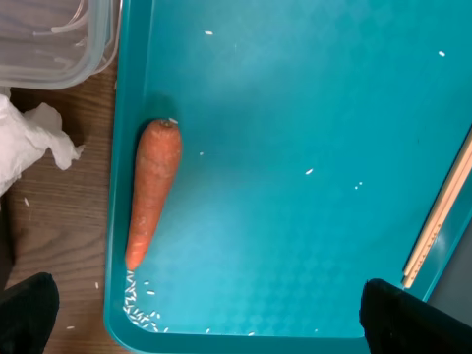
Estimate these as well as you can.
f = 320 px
Is the gripper to the right of the tapered carrot? Answer yes or no.
yes

quick one: does the tapered carrot move right or left to get to the teal tray at (322,92)?
right

Avoiding the teal tray at (322,92): gripper up or down in frame?
down

Is 20 centimetres of forward travel too little to carry the fingertips to the point where they line up with the tapered carrot? Answer yes or no.
no

Given the tapered carrot, is the teal tray at (322,92) down or up from it in the picture?
up

